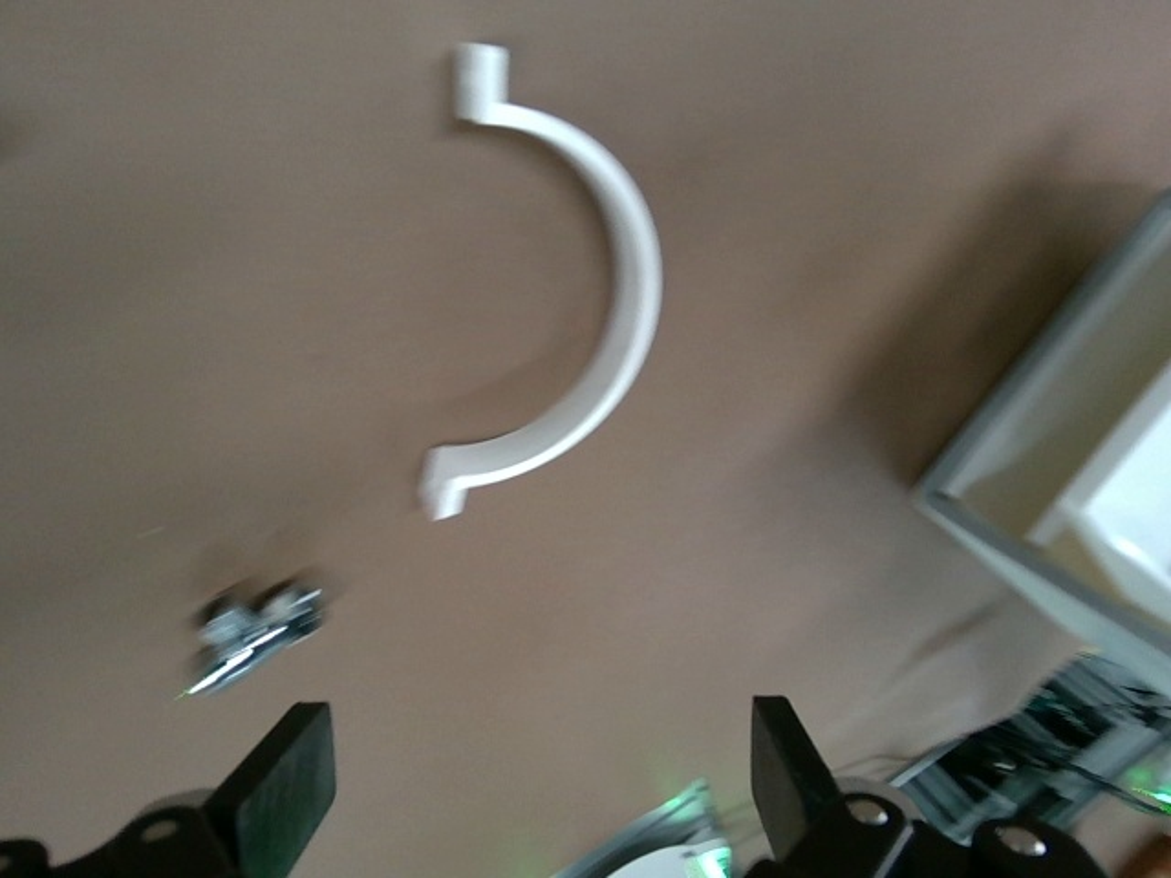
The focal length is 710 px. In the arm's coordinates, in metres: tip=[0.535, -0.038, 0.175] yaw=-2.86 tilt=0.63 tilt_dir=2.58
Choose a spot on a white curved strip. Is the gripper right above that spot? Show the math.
White curved strip: pixel (458, 467)
Where the gripper would land: (377, 394)
Offset right in the picture ≈ 0.027 m
Offset up in the picture ≈ -0.038 m
Picture right, in the arm's axes = (cos(yaw), sin(yaw)) = (cos(-2.86), sin(-2.86)) = (-0.961, -0.278)
Picture up, in the arm's axes = (-sin(yaw), cos(yaw)) = (0.278, -0.961)
Move = offset right × picture right + offset up × picture up = 0.027 × (-0.961, -0.278) + (-0.038) × (0.278, -0.961) = (-0.037, 0.029) m
New position = tip + move = (0.535, -0.038) + (-0.037, 0.029) = (0.498, -0.009) m
Distance to move = √((-0.037)² + 0.029²) = 0.047 m
Lined up (within 0.02 m)? 0.047 ≥ 0.02, so no
